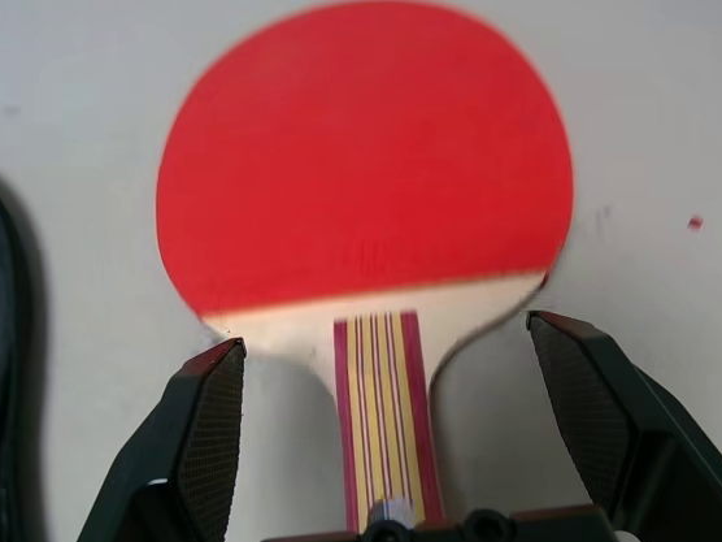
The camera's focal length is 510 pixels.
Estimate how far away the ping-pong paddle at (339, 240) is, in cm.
20.5
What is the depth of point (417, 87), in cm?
21.7
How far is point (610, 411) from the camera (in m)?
0.089
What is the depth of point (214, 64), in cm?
23.1
